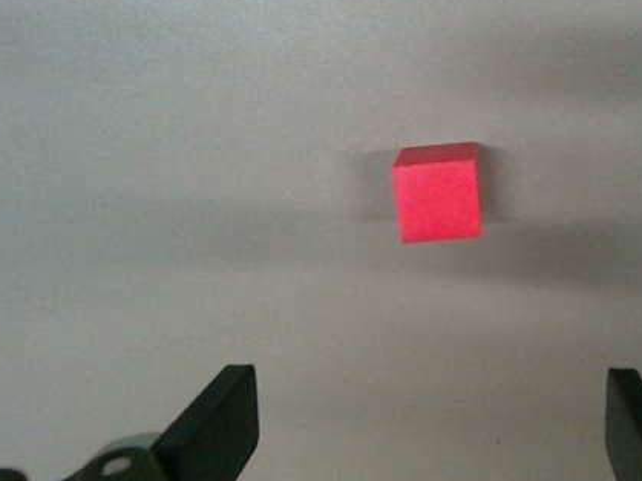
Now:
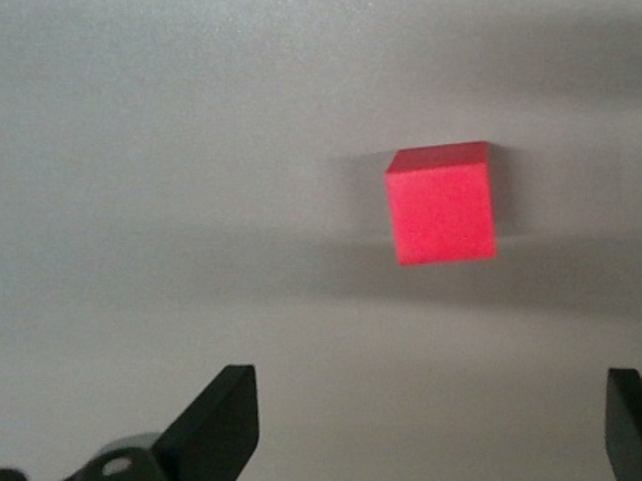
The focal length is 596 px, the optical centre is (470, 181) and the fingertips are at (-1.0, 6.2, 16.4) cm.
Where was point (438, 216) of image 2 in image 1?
[436, 201]
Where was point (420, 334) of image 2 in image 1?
[416, 303]
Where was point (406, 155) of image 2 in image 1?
[411, 152]
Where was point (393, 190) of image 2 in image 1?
[398, 181]
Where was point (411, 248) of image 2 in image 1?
[412, 230]
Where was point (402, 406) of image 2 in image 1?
[397, 368]
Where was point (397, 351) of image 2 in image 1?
[394, 318]
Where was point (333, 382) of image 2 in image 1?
[332, 346]
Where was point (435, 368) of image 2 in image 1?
[429, 333]
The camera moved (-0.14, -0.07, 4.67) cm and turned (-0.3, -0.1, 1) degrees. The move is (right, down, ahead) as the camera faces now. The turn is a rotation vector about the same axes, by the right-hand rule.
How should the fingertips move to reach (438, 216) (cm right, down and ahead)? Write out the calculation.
In image 1: (436, 201)
Lens distortion: small, but the shift is too small to rely on once the turn is undone
Depth by eye ≈ 19.3 cm
Right of the camera = (x - centre x) × depth / focal length = (438 - 470) × 19.3 / 596 = -1.0 cm
Down from the camera = (y - centre y) × depth / focal length = (216 - 181) × 19.3 / 596 = 1.1 cm
From the fingertips = (right, down, depth) - fingertips = (-1.0, 1.1, 19.3) - (-1.0, 6.2, 16.4) = (0.0, -5.1, 2.9) cm
Between the fingers? no
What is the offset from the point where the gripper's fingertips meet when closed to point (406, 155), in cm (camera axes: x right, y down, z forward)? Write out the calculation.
In image 1: (411, 152)
Lens distortion: small
With the camera's turn undone = (411, 152) rotated by (0.3, 0.1, -1) degrees = (412, 150)
Shift in x = 412 - 406 = 6 px, too small to triangulate
Depth by eye ≈ 21.4 cm
Right of the camera = (x - centre x) × depth / focal length = (406 - 470) × 21.4 / 596 = -2.3 cm
Down from the camera = (y - centre y) × depth / focal length = (155 - 181) × 21.4 / 596 = -0.9 cm
From the fingertips = (right, down, depth) - fingertips = (-2.3, -0.9, 21.4) - (-1.0, 6.2, 16.4) = (-1.3, -7.1, 5.0) cm
Between the fingers? no
